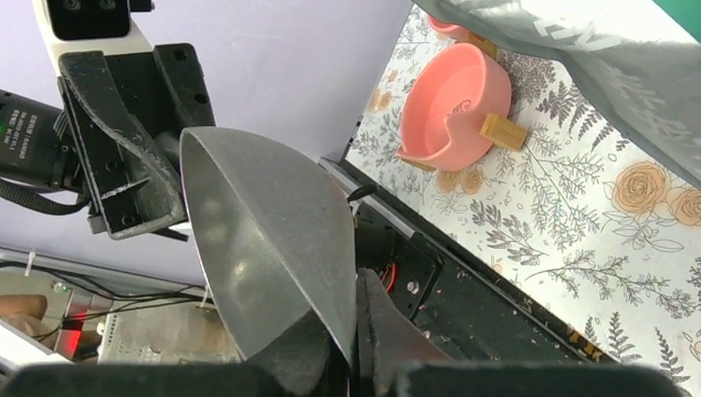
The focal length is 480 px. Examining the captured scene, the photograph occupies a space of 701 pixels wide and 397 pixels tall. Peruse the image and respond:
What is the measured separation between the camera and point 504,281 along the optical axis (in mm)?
423

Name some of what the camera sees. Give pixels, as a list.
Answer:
- scoop bowl (265, 239)

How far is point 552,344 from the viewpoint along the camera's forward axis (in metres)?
0.364

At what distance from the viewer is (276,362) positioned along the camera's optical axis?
0.077 m

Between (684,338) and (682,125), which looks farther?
(684,338)

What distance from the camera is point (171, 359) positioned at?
2.748ft

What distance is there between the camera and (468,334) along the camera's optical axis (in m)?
0.436

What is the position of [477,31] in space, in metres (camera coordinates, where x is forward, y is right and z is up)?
(0.162, 0.042, 0.056)

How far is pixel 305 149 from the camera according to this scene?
33.00 inches

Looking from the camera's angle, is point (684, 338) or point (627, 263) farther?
point (627, 263)

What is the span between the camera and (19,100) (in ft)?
1.039

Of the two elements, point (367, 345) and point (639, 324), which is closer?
point (367, 345)

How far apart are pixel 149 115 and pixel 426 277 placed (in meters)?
0.326

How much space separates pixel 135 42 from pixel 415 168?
1.211 ft

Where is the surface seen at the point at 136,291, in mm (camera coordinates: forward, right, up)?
(777, -350, -152)

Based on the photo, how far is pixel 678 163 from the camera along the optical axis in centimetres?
19.3

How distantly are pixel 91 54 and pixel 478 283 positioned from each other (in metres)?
0.357

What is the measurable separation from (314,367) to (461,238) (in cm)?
42.8
